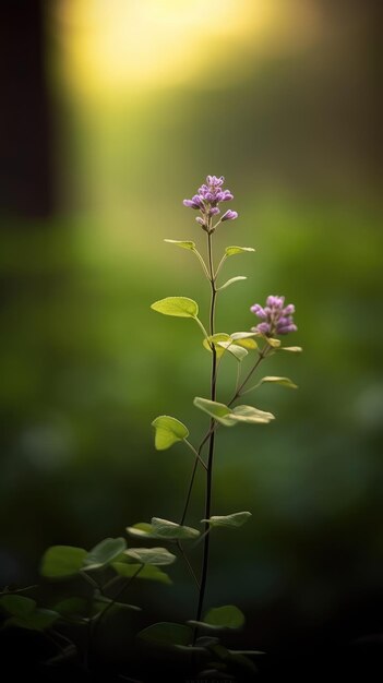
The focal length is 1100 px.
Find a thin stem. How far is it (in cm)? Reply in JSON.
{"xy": [211, 442], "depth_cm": 41.1}
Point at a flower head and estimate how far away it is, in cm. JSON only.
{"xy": [211, 203], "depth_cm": 41.8}
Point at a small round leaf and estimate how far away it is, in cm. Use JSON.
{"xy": [167, 634], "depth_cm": 40.6}
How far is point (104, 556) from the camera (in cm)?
40.1
